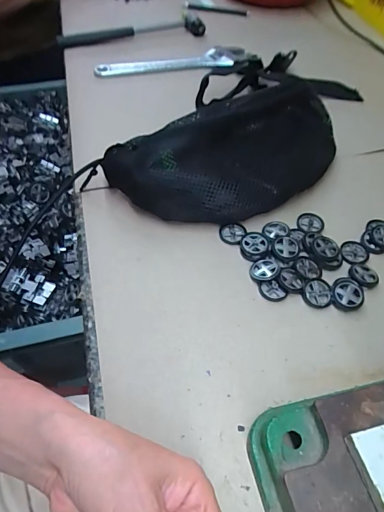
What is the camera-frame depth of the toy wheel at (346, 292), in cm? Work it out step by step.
Opposite edges: (347, 277), (347, 311)
Real span across the view ≈ 3.0 cm
Span in the image = 311 - 277 = 34 px
Focal length ≈ 380 px
Distance = focal length · real span / span in the image = 380 · 3.0 / 34 = 33.5 cm
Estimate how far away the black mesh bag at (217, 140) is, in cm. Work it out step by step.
Opposite edges: (161, 219), (341, 83)
Real span across the view ≈ 23.9 cm
Span in the image = √((341 - 161)² + (219 - 83)²) = 226 px
Distance = focal length · real span / span in the image = 380 · 23.9 / 226 = 40.2 cm
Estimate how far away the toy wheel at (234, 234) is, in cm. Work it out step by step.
Opposite edges: (218, 232), (247, 232)
Real span across the view ≈ 2.8 cm
Span in the image = 247 - 218 = 29 px
Distance = focal length · real span / span in the image = 380 · 2.8 / 29 = 36.7 cm
